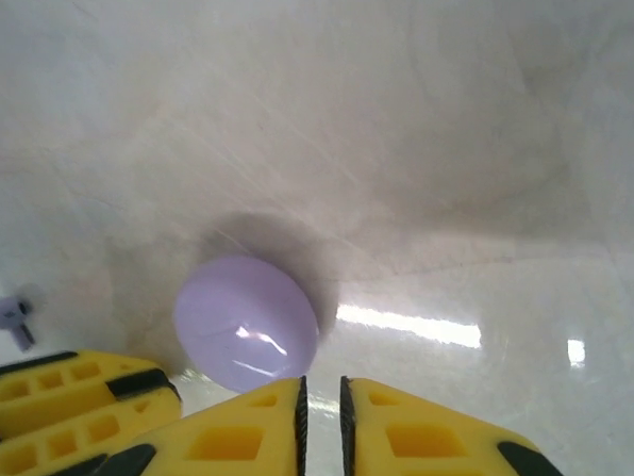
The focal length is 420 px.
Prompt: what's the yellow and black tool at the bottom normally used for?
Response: it's used to grip things and pick them up.

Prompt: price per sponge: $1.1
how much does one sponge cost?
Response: $1.1

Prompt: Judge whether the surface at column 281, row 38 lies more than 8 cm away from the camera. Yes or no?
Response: Yes

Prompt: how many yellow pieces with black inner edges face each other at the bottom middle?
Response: two

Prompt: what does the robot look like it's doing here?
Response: reaching toward a rounded purple object

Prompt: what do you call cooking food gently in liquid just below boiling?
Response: simmering

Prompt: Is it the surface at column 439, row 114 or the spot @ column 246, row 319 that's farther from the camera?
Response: The spot @ column 246, row 319

